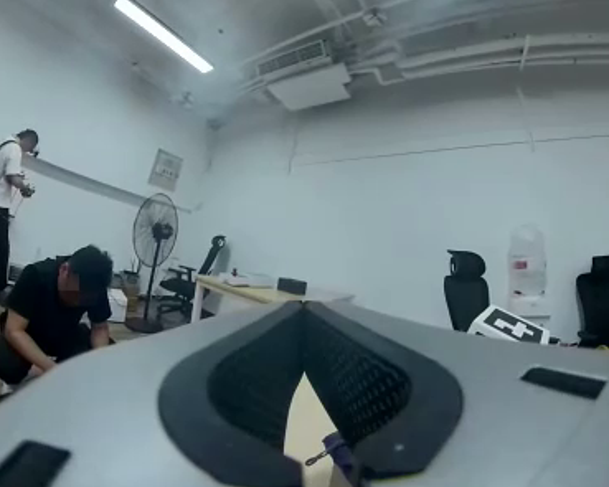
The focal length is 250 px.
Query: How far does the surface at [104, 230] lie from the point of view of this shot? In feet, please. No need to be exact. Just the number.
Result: 10
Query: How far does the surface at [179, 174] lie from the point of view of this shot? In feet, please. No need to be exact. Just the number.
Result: 12
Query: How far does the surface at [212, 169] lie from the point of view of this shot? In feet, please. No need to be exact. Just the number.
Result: 13
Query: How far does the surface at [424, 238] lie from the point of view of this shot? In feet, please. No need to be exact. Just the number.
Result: 7
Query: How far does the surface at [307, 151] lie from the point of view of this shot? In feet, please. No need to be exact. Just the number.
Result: 10
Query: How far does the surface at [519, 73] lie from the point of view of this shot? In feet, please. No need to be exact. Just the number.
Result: 5
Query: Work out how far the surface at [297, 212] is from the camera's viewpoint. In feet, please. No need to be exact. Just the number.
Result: 10
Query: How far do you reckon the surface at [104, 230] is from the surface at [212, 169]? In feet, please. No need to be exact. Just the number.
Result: 6
